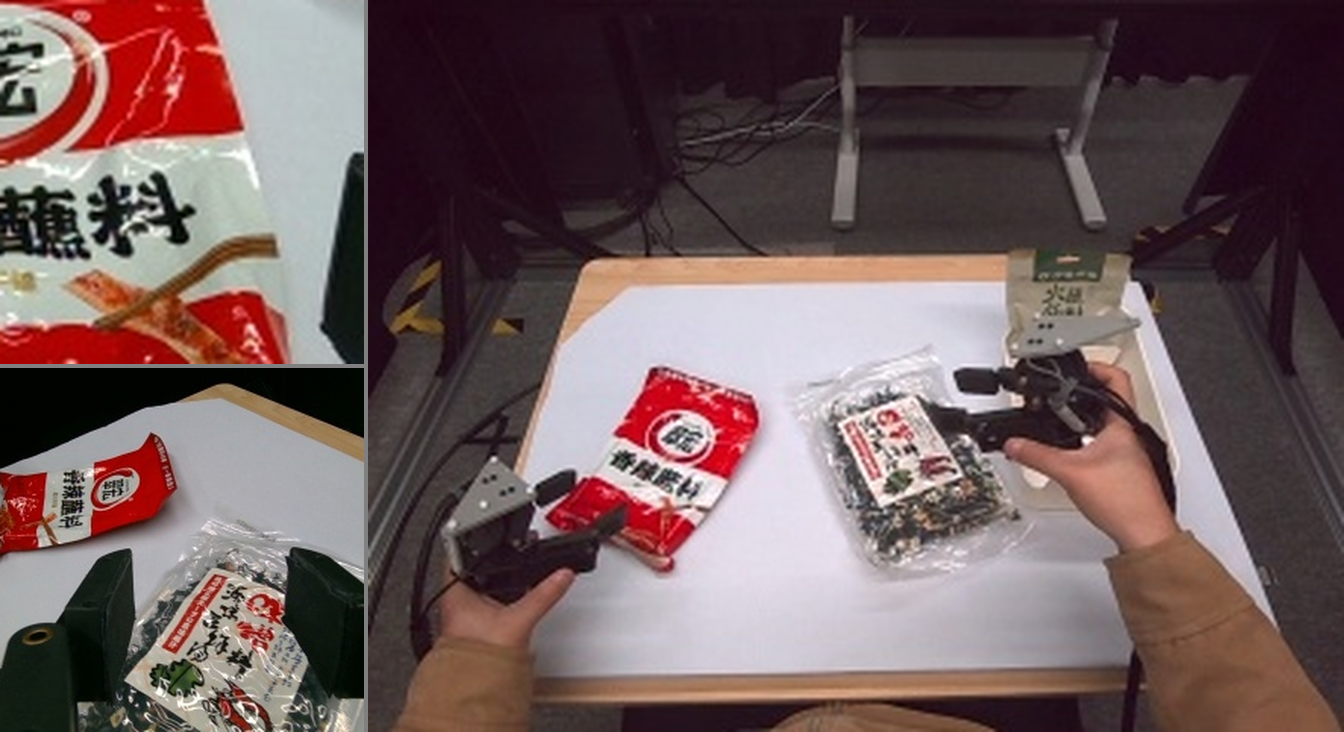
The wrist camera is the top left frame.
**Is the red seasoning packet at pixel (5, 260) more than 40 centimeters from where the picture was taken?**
No

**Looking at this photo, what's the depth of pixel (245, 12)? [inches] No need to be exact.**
12 inches

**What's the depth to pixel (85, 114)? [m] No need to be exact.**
0.23 meters

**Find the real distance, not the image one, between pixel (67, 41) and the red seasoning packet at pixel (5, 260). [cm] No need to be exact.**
8 centimeters

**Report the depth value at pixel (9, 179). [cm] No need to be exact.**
21 centimeters

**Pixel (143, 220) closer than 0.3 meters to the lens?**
Yes

